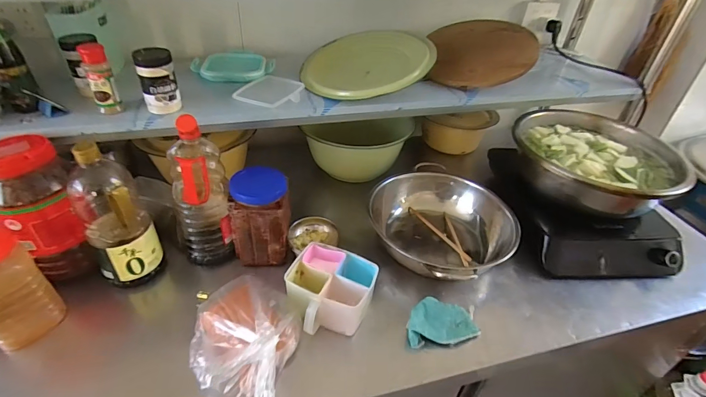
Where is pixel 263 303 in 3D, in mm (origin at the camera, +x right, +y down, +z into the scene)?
(-141, 165, 588)

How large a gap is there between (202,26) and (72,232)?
1.861 ft

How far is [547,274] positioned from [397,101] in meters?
0.485

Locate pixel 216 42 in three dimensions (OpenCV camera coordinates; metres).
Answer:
(-0.352, -0.401, 0.966)

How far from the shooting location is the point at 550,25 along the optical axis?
42.45 inches

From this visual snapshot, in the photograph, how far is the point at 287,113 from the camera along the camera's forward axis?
737mm

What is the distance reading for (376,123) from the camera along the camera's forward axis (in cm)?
93.4

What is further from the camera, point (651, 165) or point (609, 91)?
point (609, 91)

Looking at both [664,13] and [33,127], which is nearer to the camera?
[33,127]

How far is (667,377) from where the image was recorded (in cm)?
110.9

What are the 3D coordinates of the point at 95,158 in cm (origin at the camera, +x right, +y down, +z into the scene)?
(-40.8, -6.4, 59.3)

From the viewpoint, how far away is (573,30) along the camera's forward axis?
1.144 m

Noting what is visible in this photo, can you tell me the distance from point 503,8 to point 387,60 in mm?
455

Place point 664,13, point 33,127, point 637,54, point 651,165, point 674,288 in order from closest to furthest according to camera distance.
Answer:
point 33,127 → point 674,288 → point 651,165 → point 664,13 → point 637,54

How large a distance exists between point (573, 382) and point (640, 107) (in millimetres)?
889

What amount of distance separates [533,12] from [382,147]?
0.670 m

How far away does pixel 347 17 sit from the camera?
3.422ft

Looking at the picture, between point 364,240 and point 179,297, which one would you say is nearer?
point 179,297

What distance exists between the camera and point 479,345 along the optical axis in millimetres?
685

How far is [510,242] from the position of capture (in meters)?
0.774

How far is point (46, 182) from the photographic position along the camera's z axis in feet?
2.021

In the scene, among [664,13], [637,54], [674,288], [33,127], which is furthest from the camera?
[637,54]

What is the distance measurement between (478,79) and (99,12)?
824 millimetres
